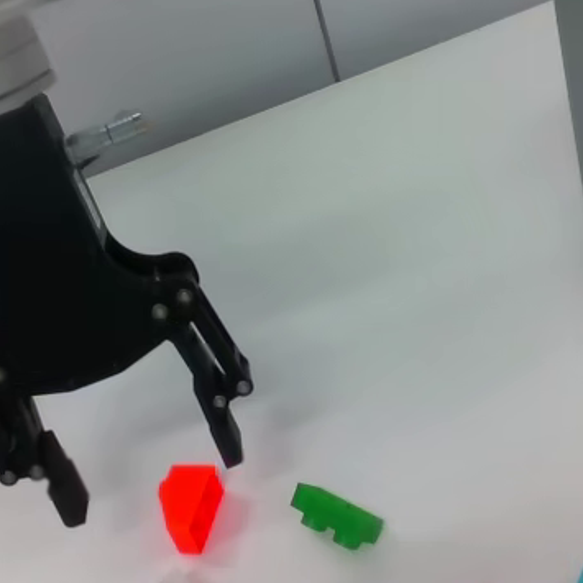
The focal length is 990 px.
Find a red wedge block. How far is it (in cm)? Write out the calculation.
Location: (189, 504)
Endpoints: (191, 463), (191, 555)
Size in pixels = 555 - 463 = 92 px
True size: about 3.5 cm
Distance = focal length * true size / size in pixels = 990 * 3.5 / 92 = 37.7 cm
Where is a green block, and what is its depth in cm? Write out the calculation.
Location: (339, 513)
Endpoints: (292, 497), (378, 540)
Size in pixels = sqrt((378 - 292)^2 + (540 - 497)^2) = 96 px
True size: about 3.5 cm
Distance = focal length * true size / size in pixels = 990 * 3.5 / 96 = 36.1 cm
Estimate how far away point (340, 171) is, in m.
0.58
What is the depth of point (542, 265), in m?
0.47
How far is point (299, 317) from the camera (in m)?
0.49
